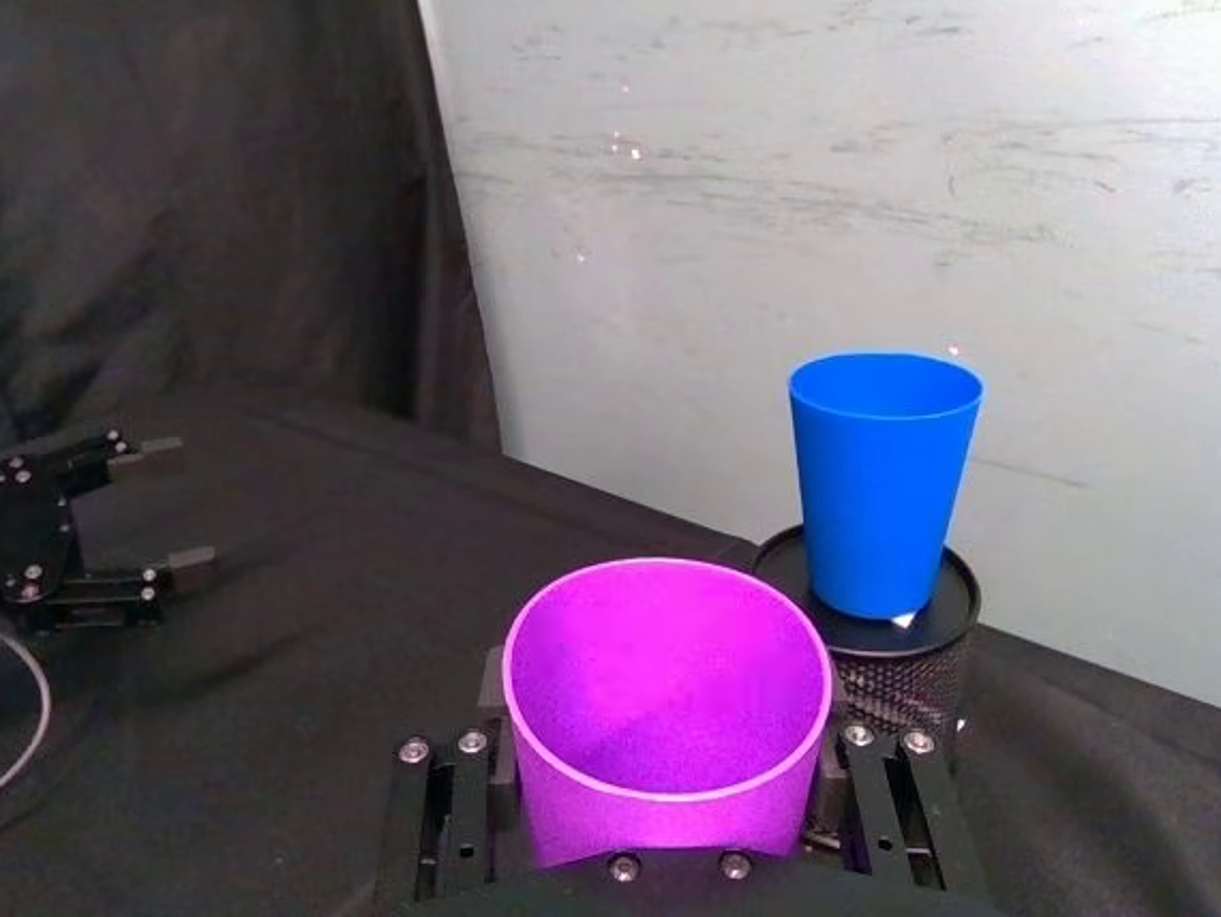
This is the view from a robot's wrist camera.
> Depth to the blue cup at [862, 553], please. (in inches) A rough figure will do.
~11 inches
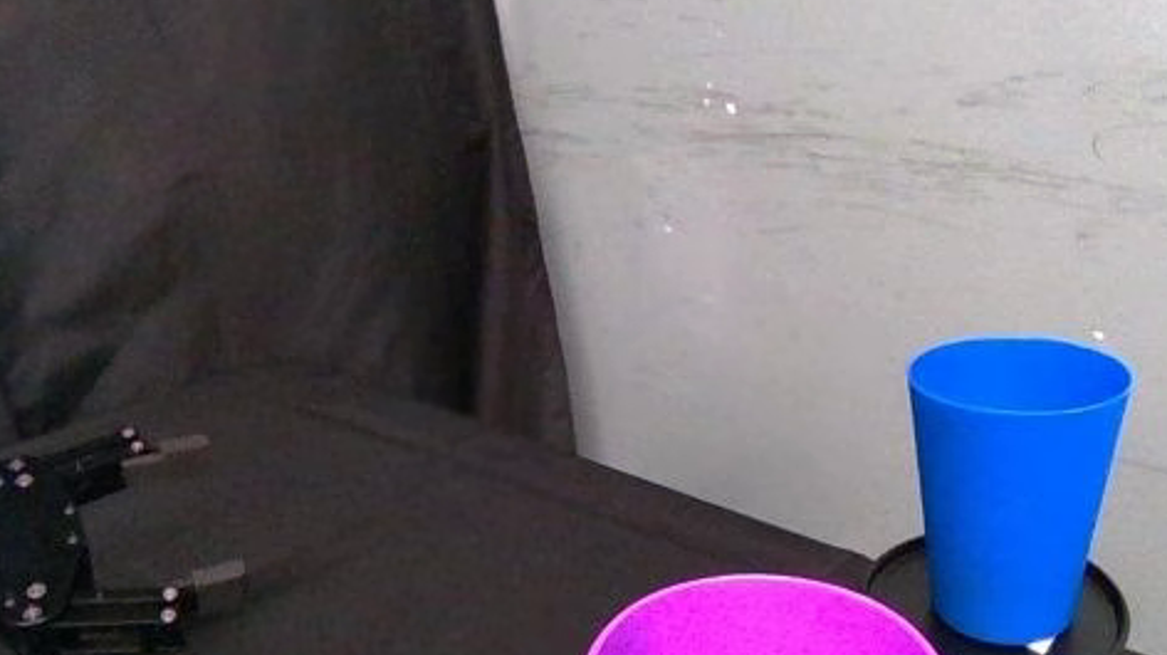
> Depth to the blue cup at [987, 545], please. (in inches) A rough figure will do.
~11 inches
